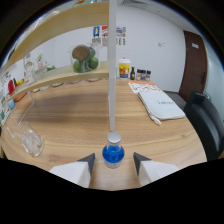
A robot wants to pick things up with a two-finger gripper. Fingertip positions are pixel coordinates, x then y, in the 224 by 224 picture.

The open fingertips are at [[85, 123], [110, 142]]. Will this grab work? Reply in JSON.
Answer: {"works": false, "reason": "finger_hits_object"}

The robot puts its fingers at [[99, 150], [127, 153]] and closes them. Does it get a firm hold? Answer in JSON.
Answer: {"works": true}

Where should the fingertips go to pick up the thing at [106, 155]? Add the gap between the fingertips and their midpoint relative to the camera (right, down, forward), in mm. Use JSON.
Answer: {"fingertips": [[98, 136], [127, 161]], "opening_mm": 65, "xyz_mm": [0, 57, 128]}

